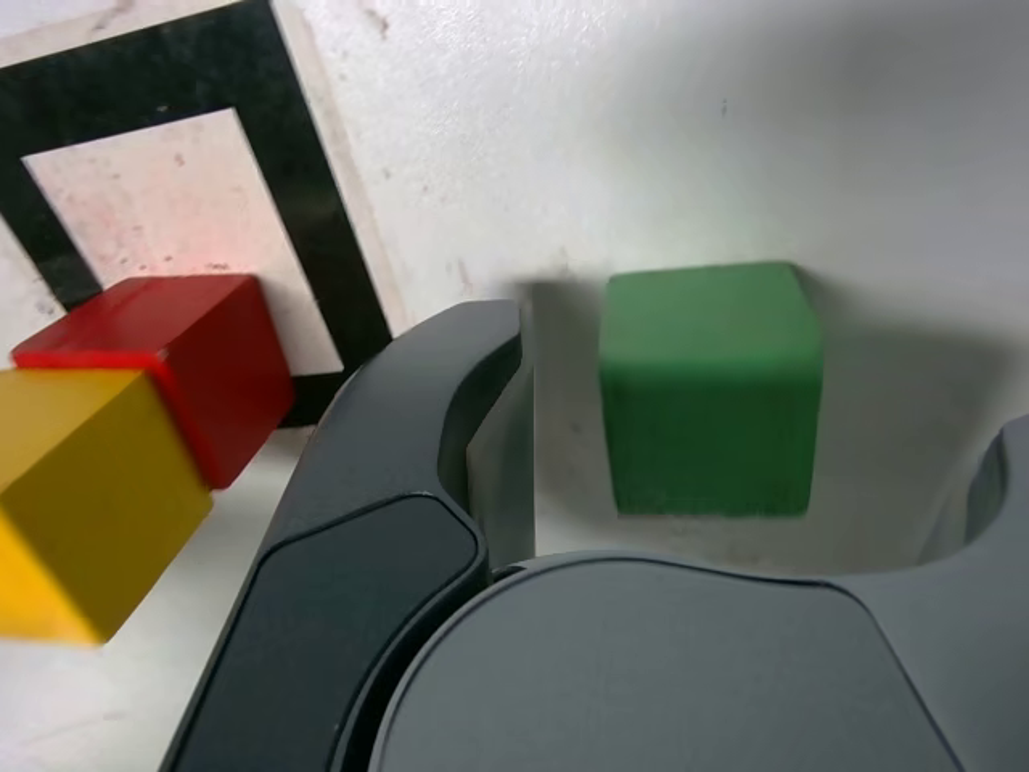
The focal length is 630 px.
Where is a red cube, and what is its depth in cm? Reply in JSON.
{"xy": [198, 333], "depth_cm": 14.4}
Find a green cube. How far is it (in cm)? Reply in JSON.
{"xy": [709, 349], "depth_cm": 11.3}
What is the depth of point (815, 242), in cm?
13.3
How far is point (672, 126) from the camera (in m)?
0.124
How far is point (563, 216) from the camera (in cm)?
13.9
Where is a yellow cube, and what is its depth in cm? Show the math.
Position in the image: (105, 497)
Edge pixels: (105, 372), (105, 640)
Span in the image = 640 − 372 = 268 px
Actual span ≈ 5.5 cm
Distance from the camera = focal length × actual span / span in the image = 630 × 5.5 / 268 = 12.9 cm
